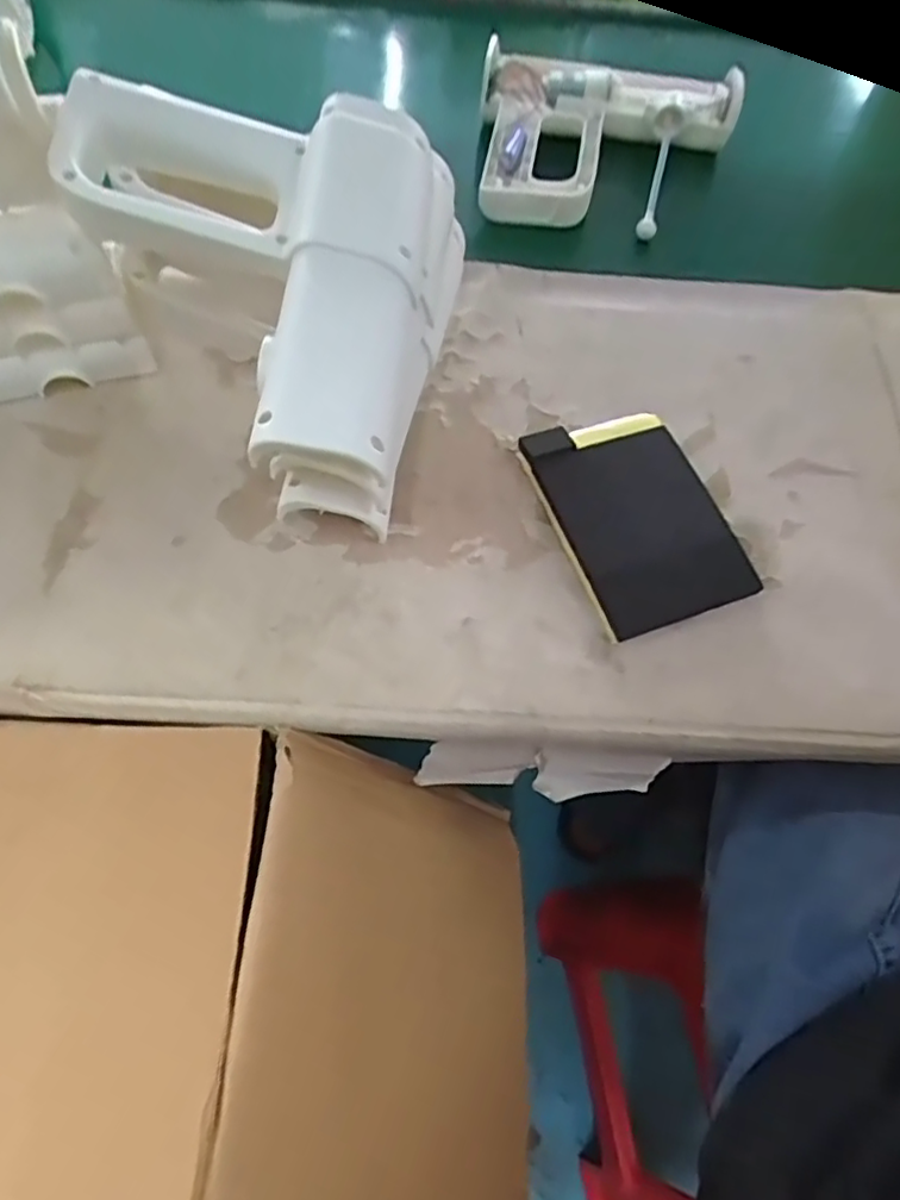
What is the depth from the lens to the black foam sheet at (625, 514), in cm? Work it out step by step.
Opposite edges: (591, 426), (693, 617)
True size parallel to the image plane ≈ 12.7 cm
Size in the image = √((693 − 591)² + (617 − 426)²) = 217 px
Focal length ≈ 710 px
Distance = focal length × true size / size in the image = 710 × 12.7 / 217 = 41.6 cm
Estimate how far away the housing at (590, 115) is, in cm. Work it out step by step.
Opposite edges: (482, 79), (740, 114)
True size parallel to the image plane ≈ 19.9 cm
Size in the image = √((740 − 482)² + (114 − 79)²) = 260 px
Distance = focal length × true size / size in the image = 710 × 19.9 / 260 = 54.3 cm
